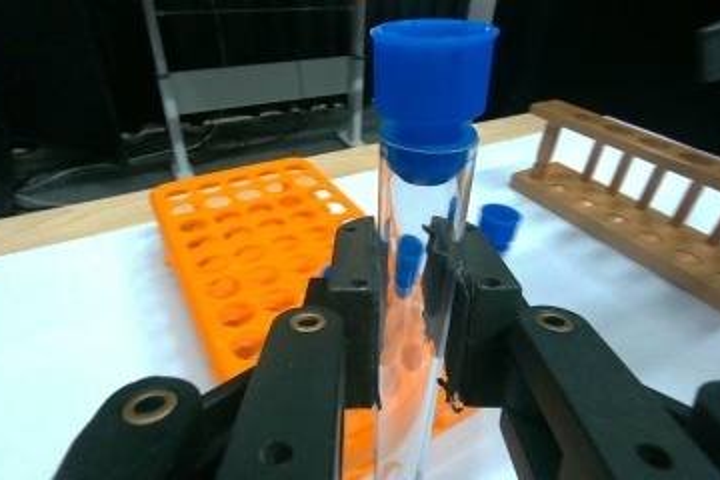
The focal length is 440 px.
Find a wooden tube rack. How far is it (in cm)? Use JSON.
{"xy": [661, 231], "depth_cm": 35.9}
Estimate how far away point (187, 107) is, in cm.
159.0
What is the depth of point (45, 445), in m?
0.207
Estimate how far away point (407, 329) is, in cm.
7.0
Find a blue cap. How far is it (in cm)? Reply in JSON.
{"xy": [431, 81], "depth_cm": 5.0}
